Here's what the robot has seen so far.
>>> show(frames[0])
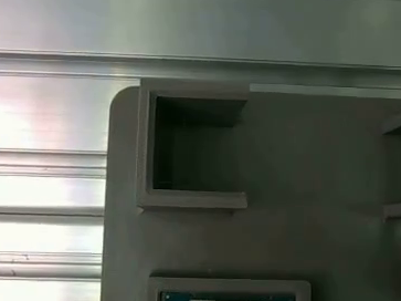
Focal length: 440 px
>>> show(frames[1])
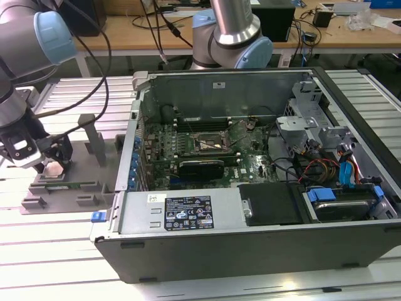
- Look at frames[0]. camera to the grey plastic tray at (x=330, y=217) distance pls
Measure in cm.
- Measured from the camera, the grey plastic tray at (x=330, y=217) is 16.8 cm away.
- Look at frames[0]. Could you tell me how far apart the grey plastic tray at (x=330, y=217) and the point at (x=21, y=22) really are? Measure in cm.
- The estimated distance from the point at (x=21, y=22) to the grey plastic tray at (x=330, y=217) is 14.5 cm.
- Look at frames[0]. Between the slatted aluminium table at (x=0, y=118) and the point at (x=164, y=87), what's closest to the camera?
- Out of the slatted aluminium table at (x=0, y=118) and the point at (x=164, y=87), closest to the camera is the point at (x=164, y=87).
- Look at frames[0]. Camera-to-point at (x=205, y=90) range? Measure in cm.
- The estimated depth of the point at (x=205, y=90) from the camera is 13.5 cm.
